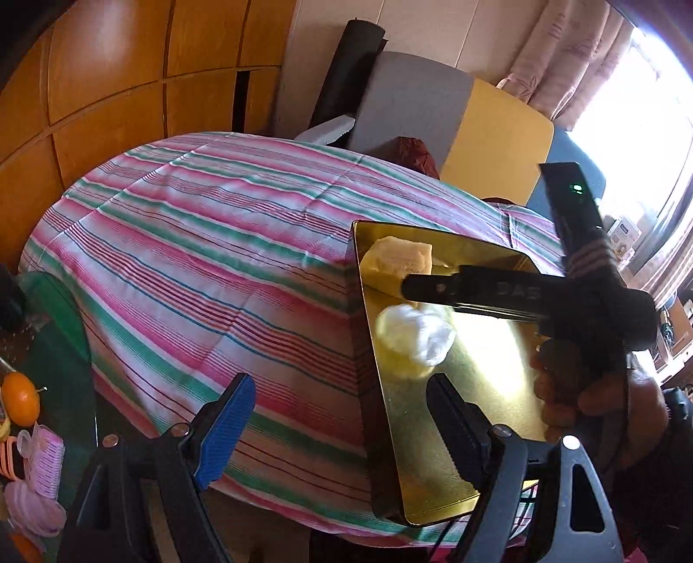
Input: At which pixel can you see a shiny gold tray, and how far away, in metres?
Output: (490, 403), 0.221 metres
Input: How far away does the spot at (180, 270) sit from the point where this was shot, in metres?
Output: 0.247 metres
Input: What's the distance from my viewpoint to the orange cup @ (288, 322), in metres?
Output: I can't see the orange cup here.
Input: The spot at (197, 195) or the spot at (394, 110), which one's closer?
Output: The spot at (197, 195)
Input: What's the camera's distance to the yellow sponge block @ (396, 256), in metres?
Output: 0.263 metres
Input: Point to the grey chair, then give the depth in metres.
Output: (412, 100), 0.756 metres
